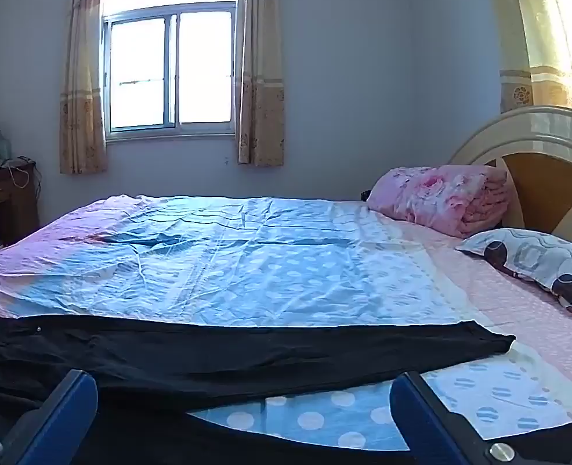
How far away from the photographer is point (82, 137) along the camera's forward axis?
2158 mm

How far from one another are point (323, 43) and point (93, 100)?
166.4 centimetres

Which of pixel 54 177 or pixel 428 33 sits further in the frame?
pixel 54 177

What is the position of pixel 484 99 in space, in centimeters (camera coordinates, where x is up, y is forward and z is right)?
(68.8, 151.7, 101.9)

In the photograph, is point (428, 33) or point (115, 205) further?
point (428, 33)

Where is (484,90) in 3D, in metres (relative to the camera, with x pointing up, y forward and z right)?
(0.734, 1.510, 1.021)

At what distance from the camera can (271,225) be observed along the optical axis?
48.11 inches

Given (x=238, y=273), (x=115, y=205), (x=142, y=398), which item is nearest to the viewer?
(x=142, y=398)

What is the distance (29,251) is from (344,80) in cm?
221.9

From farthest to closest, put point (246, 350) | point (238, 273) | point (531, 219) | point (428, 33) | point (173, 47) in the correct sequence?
point (173, 47), point (428, 33), point (531, 219), point (238, 273), point (246, 350)

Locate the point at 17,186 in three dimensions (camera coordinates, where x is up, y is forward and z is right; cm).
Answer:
(38.5, 197.6, -186.6)

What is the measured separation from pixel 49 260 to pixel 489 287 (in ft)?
3.606

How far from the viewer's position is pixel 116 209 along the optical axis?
1.340 metres

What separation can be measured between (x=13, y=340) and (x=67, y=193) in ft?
7.481

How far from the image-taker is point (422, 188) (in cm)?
136.3

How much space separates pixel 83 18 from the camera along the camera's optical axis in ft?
6.358

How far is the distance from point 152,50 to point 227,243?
2029mm

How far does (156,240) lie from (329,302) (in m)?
0.562

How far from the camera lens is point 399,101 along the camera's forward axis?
7.864ft

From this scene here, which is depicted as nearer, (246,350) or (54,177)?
(246,350)

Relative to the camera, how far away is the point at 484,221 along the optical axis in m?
1.245

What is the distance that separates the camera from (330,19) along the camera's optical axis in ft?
7.287

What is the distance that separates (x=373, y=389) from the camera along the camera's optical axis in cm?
43.1
